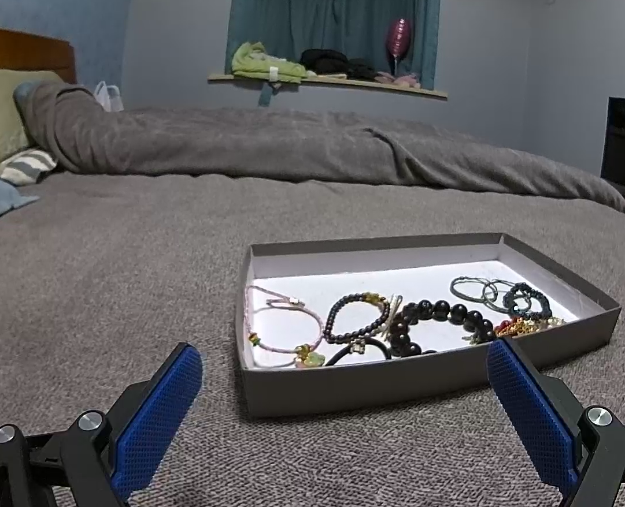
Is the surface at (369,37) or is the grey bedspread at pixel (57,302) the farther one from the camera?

surface at (369,37)

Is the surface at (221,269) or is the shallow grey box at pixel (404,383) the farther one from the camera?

surface at (221,269)

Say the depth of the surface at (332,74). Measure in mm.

2163

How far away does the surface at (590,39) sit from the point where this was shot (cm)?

137.9

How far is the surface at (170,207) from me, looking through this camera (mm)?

567

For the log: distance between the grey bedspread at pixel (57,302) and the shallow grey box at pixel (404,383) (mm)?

304

